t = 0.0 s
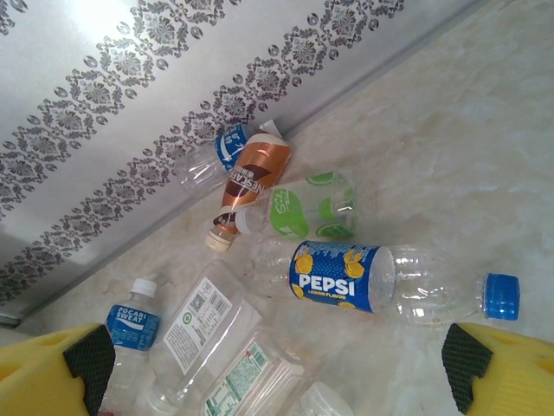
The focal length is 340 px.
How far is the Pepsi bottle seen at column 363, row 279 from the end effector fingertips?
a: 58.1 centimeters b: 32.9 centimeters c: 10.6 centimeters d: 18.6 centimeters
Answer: d: 18.6 centimeters
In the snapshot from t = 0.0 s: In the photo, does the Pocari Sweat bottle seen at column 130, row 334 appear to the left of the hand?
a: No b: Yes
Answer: b: Yes
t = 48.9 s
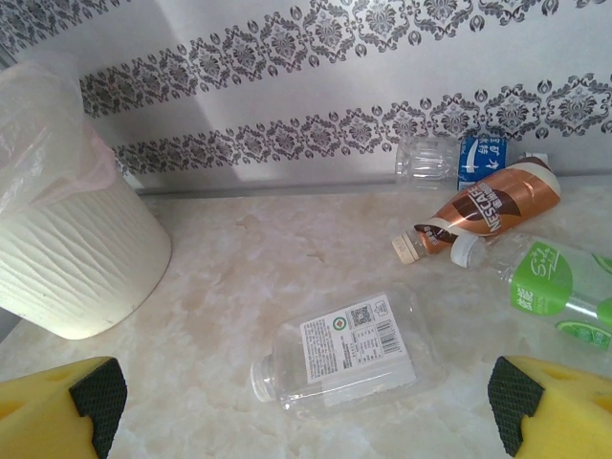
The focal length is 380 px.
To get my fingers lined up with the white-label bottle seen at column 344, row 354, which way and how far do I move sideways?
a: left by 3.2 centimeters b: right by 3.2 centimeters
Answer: b: right by 3.2 centimeters
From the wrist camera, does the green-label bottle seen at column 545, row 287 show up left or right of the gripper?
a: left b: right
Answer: b: right
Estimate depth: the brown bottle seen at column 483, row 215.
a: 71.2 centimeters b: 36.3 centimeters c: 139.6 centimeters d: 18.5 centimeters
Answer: b: 36.3 centimeters
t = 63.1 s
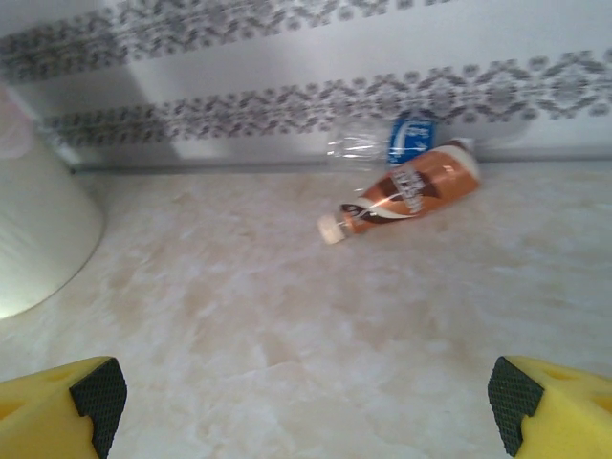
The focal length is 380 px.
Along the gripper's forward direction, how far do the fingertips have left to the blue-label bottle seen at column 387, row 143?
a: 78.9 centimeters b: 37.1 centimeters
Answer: b: 37.1 centimeters
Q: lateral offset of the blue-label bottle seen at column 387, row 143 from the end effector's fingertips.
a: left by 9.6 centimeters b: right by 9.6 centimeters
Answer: b: right by 9.6 centimeters
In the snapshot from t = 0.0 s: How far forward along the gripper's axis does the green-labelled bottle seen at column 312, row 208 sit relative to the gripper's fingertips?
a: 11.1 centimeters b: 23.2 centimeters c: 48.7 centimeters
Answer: b: 23.2 centimeters
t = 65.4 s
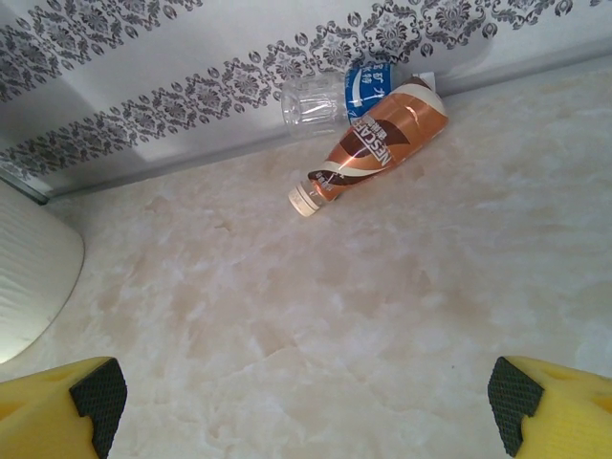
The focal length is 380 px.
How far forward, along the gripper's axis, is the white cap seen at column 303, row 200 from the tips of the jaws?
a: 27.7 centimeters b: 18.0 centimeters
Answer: a: 27.7 centimeters
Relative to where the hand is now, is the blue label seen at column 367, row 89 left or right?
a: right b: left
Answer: a: right
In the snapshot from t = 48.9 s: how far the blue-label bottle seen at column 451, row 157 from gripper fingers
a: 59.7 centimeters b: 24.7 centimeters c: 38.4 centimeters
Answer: c: 38.4 centimeters
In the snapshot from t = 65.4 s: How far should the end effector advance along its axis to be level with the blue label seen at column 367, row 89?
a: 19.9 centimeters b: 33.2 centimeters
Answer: b: 33.2 centimeters
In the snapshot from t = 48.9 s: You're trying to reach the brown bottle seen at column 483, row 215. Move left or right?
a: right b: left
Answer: a: right
